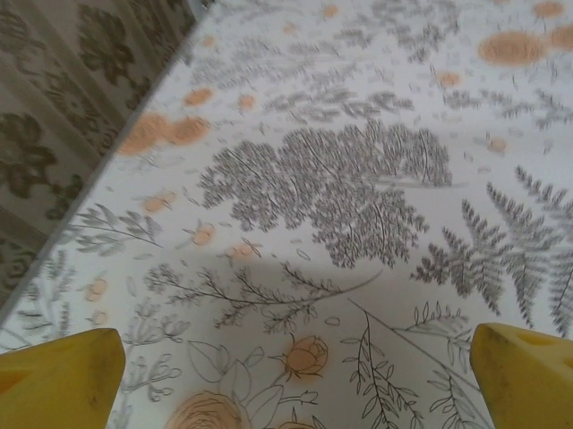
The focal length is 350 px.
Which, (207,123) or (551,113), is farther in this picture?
(207,123)

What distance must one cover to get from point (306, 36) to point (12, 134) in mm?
249

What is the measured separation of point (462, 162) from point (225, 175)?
146mm

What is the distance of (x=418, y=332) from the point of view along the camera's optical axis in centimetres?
15.6

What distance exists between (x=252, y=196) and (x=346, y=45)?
161mm

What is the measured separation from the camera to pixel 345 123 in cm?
23.6

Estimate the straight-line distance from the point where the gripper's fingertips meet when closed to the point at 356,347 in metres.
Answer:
0.075

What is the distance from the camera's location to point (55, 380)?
0.228ft

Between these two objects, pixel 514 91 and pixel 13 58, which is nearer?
pixel 514 91

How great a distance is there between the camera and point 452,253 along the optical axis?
173mm

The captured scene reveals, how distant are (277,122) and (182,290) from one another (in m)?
0.133

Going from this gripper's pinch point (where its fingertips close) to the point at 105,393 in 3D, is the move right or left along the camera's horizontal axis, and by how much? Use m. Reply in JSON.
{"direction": "left", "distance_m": 0.048}

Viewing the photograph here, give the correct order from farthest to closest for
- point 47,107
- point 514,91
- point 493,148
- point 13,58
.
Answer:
1. point 47,107
2. point 13,58
3. point 514,91
4. point 493,148

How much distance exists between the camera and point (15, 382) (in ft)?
0.241

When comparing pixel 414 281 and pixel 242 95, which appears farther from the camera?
pixel 242 95

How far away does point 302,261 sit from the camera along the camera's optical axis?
187 mm

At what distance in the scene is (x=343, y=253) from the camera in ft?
0.606

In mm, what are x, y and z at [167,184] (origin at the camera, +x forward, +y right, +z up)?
(238, -83, 21)

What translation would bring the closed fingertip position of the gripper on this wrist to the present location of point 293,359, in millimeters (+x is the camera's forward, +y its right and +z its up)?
(67, 0, -32)

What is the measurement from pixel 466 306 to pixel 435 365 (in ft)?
0.101

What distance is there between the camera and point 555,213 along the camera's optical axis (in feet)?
0.570

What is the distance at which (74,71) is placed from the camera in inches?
12.11

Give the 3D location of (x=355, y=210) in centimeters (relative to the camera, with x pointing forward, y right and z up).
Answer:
(19.8, 3.7, 0.3)

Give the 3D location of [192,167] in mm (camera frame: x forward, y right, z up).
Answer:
(242, -68, 33)

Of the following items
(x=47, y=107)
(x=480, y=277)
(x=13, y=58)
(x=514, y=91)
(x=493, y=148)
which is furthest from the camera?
(x=47, y=107)

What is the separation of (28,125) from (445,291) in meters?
0.321

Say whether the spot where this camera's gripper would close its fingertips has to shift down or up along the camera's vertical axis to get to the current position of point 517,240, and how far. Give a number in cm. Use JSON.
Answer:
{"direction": "up", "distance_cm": 2.2}
